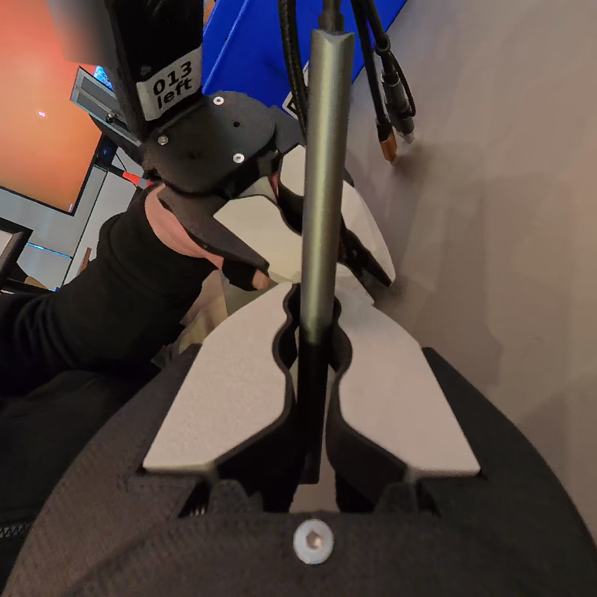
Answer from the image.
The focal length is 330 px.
If I drew a straight line from pixel column 29, row 248 to pixel column 411, row 389, how long would it be? Use cm. Tell me briefly.
About 616.9 cm.
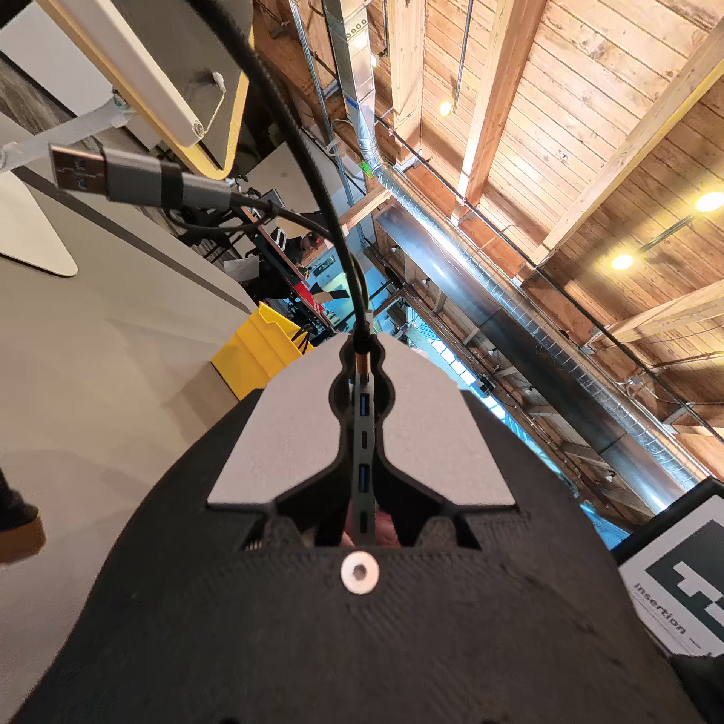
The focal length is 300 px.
If I drew a straight line from pixel column 616, row 232 to pixel column 578, row 404, how long would it be? Use cm. Tell me briefly.
About 220.2 cm.
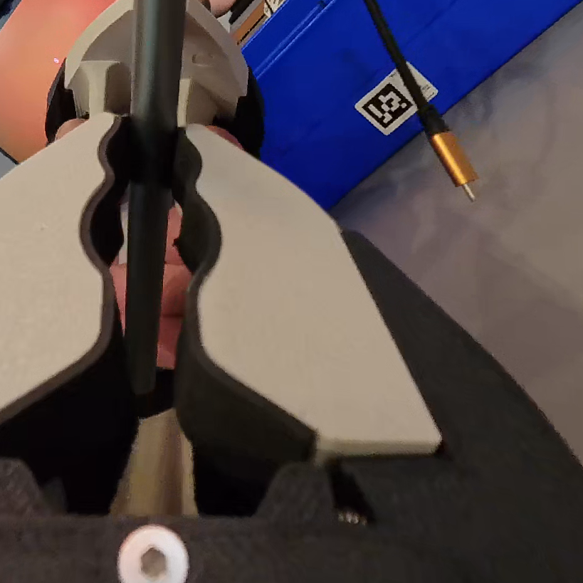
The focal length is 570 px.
If I drew a straight line from pixel column 128, row 198 to pixel column 419, row 399, how long would it be? Use cm. Tell me briefly.
About 7.5 cm.
